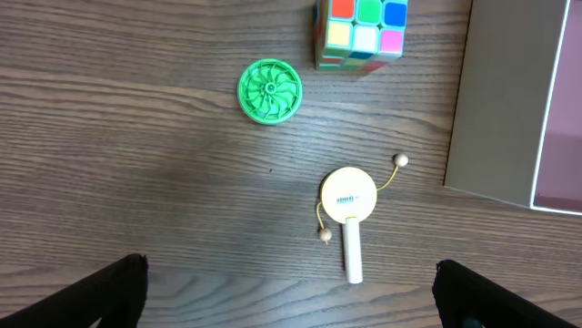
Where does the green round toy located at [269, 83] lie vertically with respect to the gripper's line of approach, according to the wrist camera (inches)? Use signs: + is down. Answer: -1.1
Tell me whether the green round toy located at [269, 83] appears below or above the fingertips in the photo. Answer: Above.
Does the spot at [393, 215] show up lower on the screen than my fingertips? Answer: No.
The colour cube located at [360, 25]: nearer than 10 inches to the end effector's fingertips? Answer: Yes.
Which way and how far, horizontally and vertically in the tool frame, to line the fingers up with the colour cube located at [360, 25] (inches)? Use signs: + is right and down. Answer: 1.9, -2.7
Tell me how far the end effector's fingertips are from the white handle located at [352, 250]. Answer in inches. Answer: 7.1
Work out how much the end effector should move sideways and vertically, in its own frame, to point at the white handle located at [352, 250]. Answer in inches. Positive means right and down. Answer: 2.1, 4.3
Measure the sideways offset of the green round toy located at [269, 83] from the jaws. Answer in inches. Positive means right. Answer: -0.7
